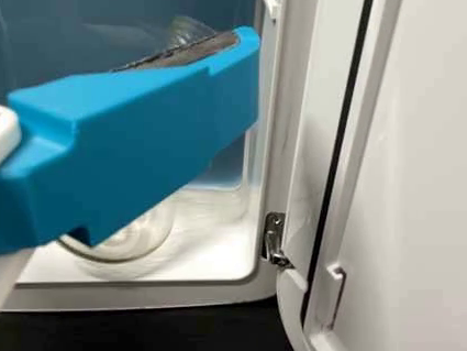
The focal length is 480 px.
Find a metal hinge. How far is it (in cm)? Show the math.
Pixel: (273, 253)
Endpoints: (270, 214), (278, 266)
Size in pixels = √((278 - 270)² + (266 - 214)²) = 53 px
Real size ≈ 2.8 cm
Distance from the camera = focal length × real size / size in pixels = 480 × 2.8 / 53 = 25.4 cm
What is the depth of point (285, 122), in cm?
23.4
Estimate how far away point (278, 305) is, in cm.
30.4
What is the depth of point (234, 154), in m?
0.372
